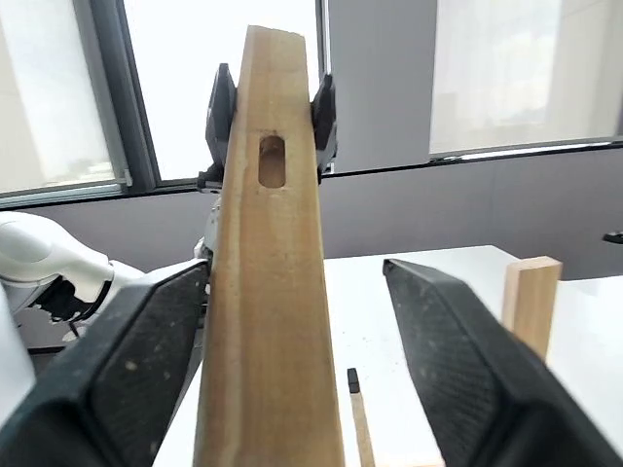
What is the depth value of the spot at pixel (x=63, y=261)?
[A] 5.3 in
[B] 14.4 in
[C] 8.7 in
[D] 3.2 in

[B]

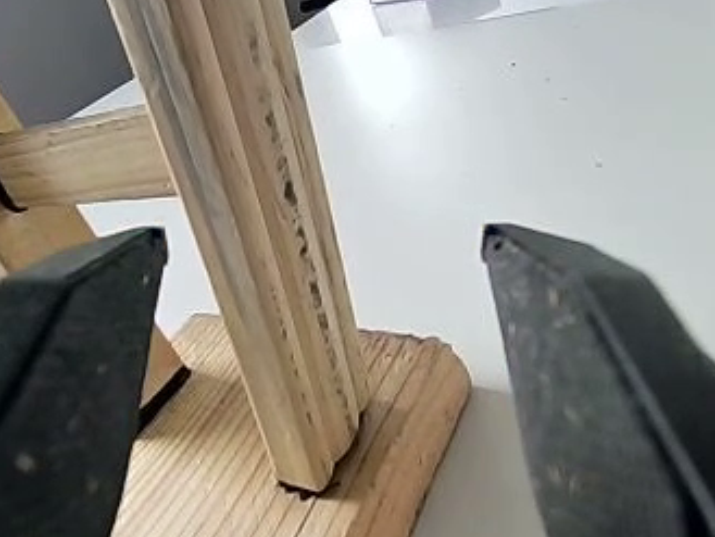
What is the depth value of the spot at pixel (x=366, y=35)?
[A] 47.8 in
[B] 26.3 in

[B]

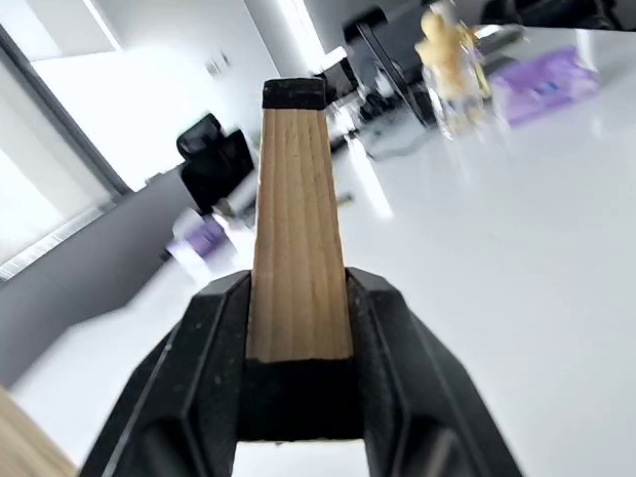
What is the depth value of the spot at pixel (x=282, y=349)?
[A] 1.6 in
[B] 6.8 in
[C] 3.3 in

[C]

